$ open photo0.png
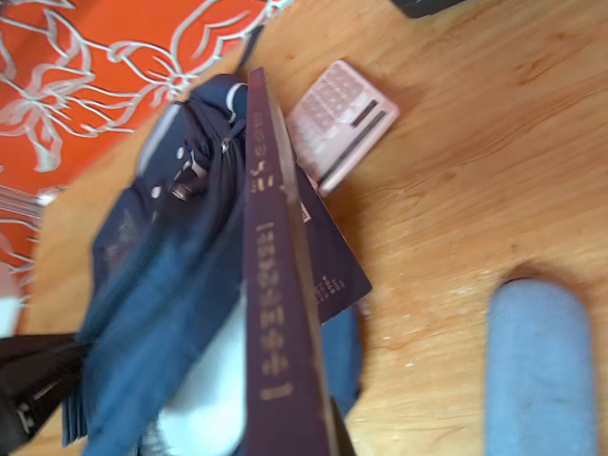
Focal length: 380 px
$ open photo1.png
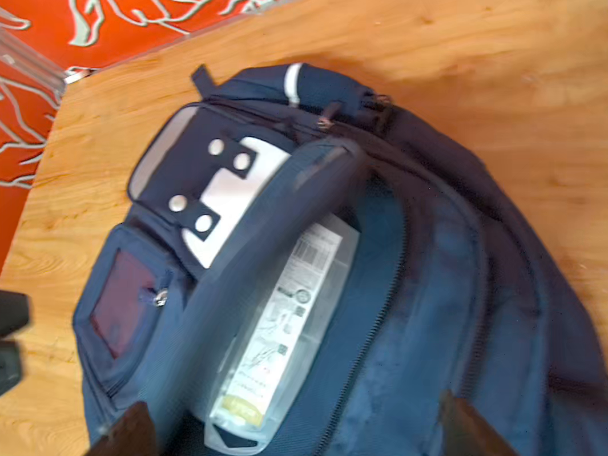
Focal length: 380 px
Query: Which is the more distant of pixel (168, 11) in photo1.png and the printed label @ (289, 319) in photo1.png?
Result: pixel (168, 11) in photo1.png
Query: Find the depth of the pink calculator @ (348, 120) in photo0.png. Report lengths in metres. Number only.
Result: 0.397
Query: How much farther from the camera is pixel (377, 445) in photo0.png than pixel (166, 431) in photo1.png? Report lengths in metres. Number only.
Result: 0.106
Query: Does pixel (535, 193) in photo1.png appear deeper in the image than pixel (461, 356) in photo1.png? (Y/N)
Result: Y.
